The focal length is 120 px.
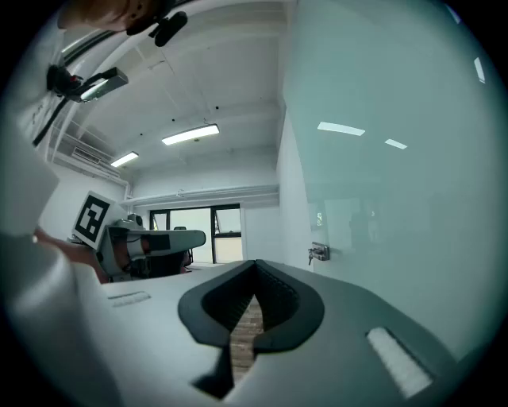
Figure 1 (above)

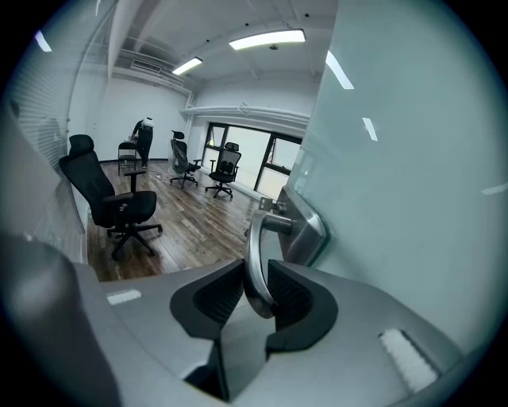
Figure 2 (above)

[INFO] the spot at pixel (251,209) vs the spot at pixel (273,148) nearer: the spot at pixel (251,209)
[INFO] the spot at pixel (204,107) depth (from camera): 2.58m
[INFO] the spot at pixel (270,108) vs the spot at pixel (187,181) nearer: the spot at pixel (270,108)
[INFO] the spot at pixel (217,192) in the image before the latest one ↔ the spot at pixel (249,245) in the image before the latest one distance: 1.48m
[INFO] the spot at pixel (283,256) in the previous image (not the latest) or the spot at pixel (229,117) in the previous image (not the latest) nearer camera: the spot at pixel (229,117) in the previous image (not the latest)
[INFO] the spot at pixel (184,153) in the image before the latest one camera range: 2.99m
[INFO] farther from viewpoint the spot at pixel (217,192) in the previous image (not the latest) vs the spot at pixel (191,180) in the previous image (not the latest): the spot at pixel (191,180) in the previous image (not the latest)
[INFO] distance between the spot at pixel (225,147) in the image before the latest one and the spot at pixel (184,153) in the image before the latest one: 1.25m
